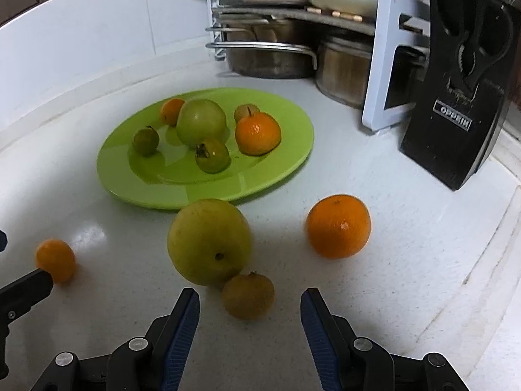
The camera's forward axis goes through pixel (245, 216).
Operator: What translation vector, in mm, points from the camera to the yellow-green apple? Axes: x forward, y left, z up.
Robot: 130, 21, -9
